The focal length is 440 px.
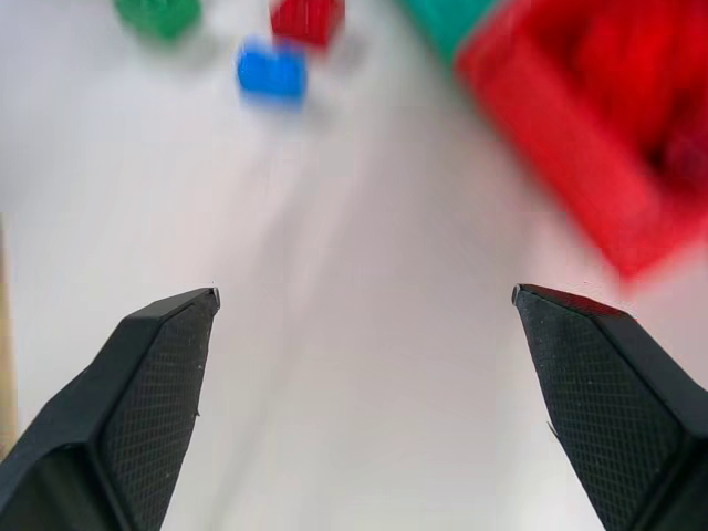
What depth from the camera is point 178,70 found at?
9.57 inches

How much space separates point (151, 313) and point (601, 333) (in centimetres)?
7.7

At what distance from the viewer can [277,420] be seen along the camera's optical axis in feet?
0.519

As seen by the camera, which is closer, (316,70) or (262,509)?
(262,509)

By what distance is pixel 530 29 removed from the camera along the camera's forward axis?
0.585ft

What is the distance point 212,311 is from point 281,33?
0.187 metres

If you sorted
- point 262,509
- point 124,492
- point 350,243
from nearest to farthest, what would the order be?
point 124,492 < point 262,509 < point 350,243

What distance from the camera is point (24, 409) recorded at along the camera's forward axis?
166mm

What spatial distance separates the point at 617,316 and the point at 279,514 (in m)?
0.124

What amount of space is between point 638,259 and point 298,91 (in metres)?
0.168

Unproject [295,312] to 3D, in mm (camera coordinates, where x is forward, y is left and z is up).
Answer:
(181, 22, -20)

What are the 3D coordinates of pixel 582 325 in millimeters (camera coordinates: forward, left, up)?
(77, -41, -11)

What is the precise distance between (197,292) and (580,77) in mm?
180

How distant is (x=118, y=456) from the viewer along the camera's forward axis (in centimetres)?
5.9

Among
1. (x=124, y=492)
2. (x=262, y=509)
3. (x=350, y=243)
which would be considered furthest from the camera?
(x=350, y=243)

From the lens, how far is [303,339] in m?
0.175

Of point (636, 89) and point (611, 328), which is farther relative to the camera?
point (636, 89)

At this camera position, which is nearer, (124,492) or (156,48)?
(124,492)

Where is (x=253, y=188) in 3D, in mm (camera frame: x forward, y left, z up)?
(210, 45, 36)

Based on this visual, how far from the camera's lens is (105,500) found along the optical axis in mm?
58

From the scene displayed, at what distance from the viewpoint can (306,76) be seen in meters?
0.238

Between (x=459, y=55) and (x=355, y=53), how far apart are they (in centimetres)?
7.3

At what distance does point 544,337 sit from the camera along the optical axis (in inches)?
3.56
